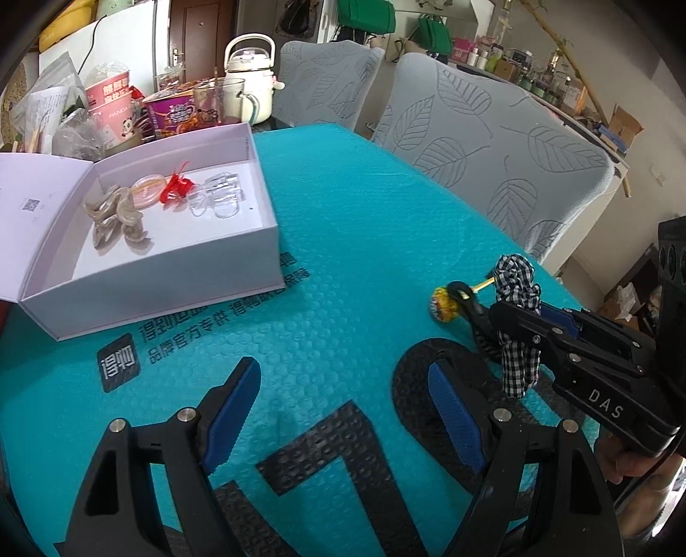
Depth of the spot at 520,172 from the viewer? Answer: 31.5 cm
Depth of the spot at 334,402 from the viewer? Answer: 13.9 cm
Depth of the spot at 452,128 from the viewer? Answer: 36.0 cm
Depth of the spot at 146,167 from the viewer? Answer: 22.7 cm
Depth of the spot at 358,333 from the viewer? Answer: 16.9 cm
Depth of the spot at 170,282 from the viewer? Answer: 13.6 cm
